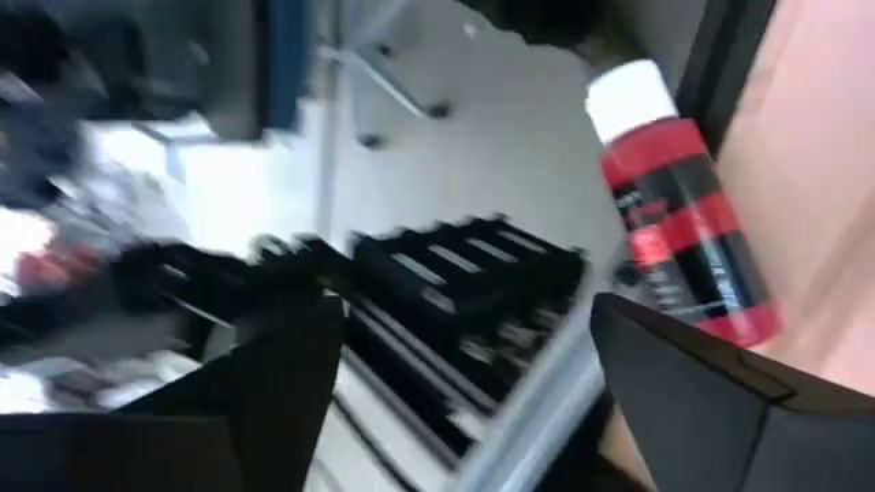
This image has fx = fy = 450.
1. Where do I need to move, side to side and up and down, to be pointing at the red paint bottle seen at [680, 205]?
Right by 7.0 cm and up by 1.6 cm.
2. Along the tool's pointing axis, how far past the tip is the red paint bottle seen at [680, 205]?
Roughly 4.5 cm.
